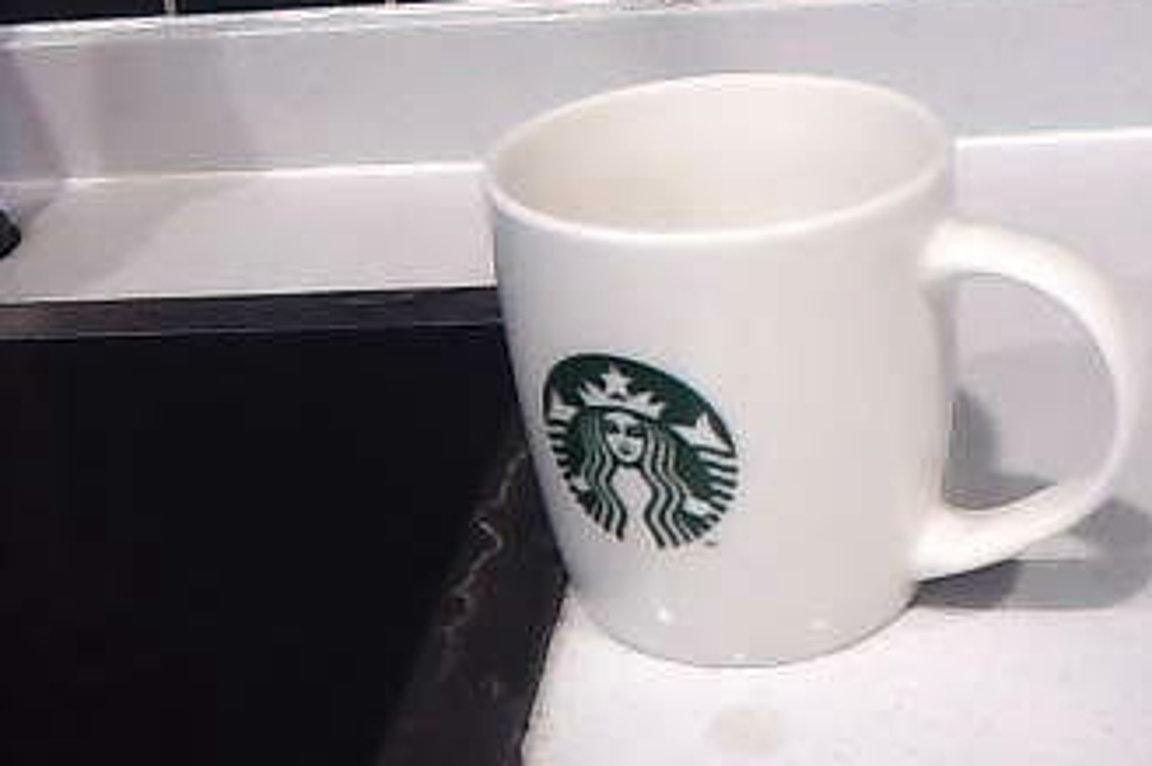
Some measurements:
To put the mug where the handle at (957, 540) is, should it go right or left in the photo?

right

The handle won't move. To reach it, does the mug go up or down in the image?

down

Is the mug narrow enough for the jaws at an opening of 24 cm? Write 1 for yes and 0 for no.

1

